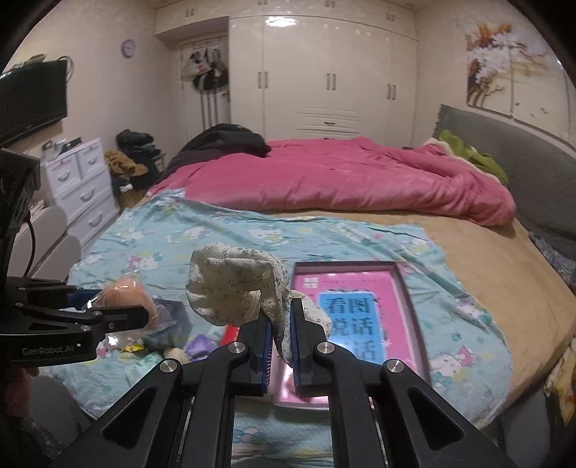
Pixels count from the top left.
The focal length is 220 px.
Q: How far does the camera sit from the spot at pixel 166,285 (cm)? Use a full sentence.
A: The picture puts the spot at pixel 166,285 at a depth of 44.9 cm.
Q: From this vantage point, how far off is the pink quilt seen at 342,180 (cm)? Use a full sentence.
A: The pink quilt seen at 342,180 lies at roughly 72.2 cm from the camera.
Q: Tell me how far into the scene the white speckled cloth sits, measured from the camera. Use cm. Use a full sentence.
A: Along the camera's viewing axis, the white speckled cloth is 11.9 cm out.
